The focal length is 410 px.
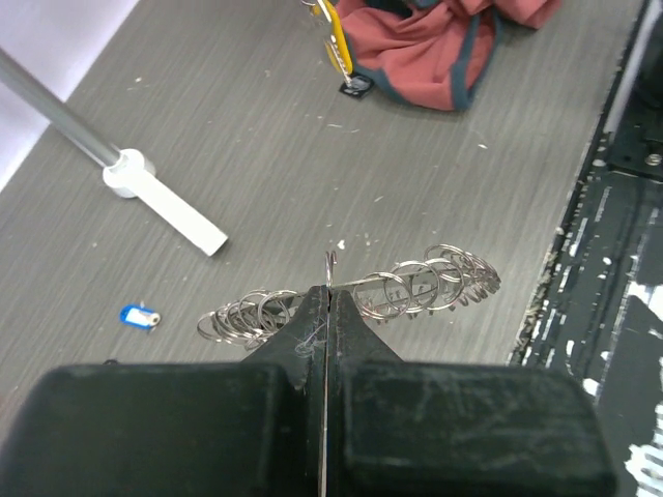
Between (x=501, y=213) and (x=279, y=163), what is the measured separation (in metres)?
0.256

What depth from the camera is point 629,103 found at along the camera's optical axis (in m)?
0.406

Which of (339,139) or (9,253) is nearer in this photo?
(339,139)

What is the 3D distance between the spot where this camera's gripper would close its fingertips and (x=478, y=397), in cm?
11.7

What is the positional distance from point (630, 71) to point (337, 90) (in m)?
0.317

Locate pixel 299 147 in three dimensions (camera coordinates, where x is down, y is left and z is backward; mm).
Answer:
(-123, 38, -486)

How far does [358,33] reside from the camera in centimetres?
48.6

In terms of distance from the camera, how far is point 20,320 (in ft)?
1.624

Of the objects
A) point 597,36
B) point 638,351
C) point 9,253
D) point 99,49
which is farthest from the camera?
point 99,49

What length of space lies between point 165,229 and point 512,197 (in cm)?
39.4

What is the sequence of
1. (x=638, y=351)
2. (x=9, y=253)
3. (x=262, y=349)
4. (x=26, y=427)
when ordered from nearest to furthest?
(x=26, y=427) < (x=262, y=349) < (x=638, y=351) < (x=9, y=253)

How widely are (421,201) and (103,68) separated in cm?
54.2

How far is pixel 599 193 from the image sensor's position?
1.269 feet

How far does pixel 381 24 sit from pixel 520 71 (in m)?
0.175

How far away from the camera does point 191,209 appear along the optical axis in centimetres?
46.6

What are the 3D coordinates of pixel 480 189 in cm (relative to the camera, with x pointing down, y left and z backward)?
(-6.2, -15.2, -41.6)

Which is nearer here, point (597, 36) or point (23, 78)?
point (23, 78)

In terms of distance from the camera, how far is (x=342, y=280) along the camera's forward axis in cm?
41.8

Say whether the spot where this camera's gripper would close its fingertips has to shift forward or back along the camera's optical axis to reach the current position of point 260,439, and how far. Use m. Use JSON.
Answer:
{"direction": "back", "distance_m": 0.114}

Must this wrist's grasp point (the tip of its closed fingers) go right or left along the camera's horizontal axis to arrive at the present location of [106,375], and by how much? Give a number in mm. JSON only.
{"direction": "left", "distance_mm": 17}

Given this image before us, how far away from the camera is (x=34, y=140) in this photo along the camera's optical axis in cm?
60.4

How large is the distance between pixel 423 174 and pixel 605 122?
189 millimetres

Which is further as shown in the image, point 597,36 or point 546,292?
point 597,36

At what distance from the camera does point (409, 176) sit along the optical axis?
439mm

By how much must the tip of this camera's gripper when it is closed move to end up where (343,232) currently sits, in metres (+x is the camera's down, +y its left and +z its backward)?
(-0.036, -0.015, -0.286)

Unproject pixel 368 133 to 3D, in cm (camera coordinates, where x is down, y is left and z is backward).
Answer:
(-13.6, -4.2, -47.1)

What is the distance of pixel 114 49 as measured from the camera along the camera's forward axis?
2.077 ft
